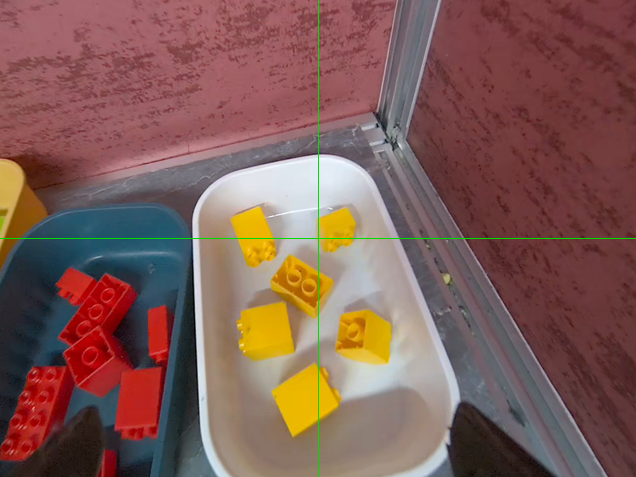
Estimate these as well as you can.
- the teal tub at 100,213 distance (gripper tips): 11.4 in.
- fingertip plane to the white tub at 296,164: 10.3 in.
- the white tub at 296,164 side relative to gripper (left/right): Right.
